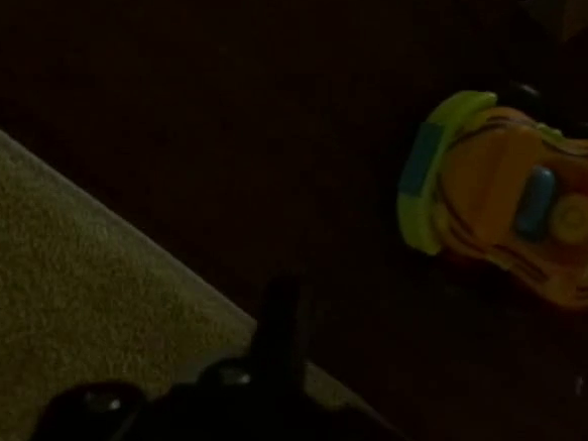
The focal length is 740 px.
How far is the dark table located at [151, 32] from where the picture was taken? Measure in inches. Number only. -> 10.9
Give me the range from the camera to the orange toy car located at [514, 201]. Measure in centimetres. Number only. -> 28.0
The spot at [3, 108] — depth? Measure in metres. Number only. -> 0.264
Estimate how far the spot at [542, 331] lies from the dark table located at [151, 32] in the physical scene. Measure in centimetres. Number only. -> 24.9
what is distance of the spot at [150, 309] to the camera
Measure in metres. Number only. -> 0.293
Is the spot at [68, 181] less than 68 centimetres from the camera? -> Yes.
